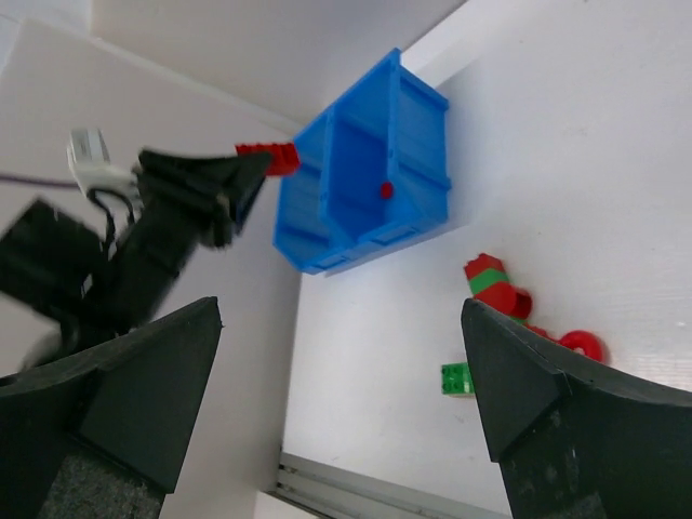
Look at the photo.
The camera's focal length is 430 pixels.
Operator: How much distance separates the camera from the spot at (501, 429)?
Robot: Roughly 4.3 inches
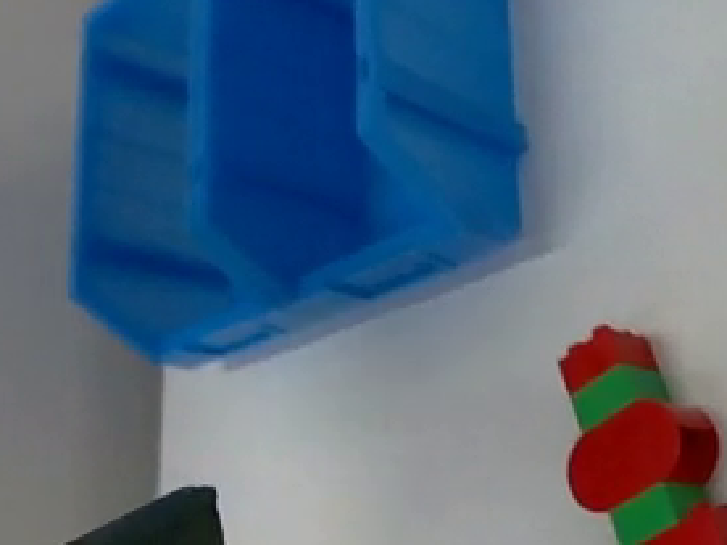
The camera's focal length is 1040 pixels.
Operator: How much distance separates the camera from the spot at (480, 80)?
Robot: Roughly 21.9 inches
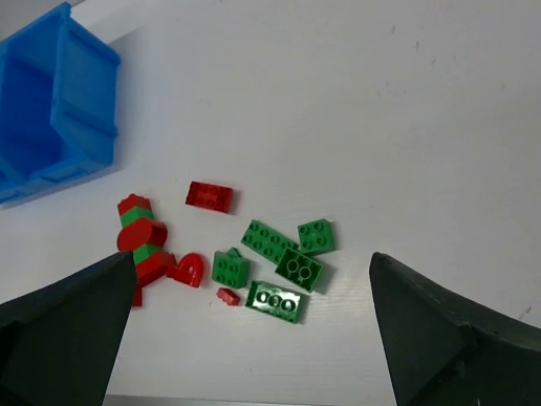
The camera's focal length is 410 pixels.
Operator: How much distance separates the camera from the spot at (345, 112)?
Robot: Roughly 18.6 inches
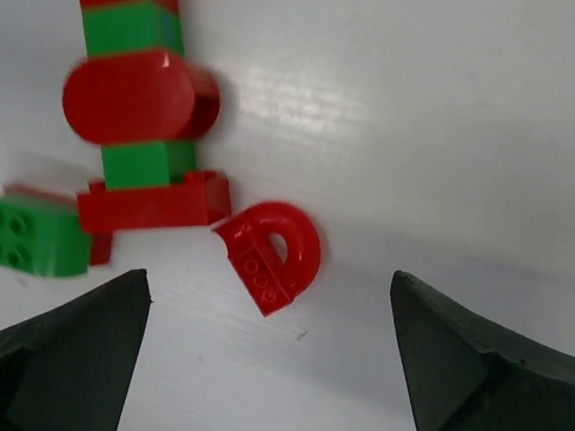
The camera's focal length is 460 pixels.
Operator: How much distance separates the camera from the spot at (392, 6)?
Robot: Roughly 7.9 inches
